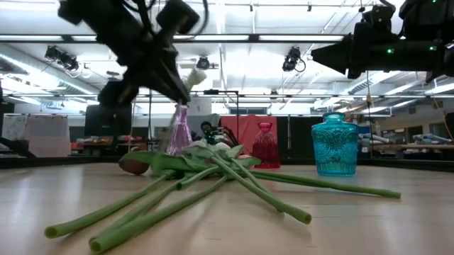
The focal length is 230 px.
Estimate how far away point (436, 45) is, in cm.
38.8
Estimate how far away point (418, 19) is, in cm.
40.5
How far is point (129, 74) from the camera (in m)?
0.33
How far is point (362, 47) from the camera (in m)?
0.38
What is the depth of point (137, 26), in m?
0.32
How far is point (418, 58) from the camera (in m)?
0.40
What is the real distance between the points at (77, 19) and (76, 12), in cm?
2.2
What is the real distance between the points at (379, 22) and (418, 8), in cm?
7.2
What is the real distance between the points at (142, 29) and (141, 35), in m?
0.01
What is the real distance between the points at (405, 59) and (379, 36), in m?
0.06
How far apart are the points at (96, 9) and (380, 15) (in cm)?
45.6
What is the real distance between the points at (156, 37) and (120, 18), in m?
0.05
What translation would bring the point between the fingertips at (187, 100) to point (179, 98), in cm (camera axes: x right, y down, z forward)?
-1.1, -0.3, -0.7
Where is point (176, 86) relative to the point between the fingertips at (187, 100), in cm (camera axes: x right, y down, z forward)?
-1.2, -1.8, -1.6
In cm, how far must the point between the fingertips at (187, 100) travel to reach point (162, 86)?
4.1
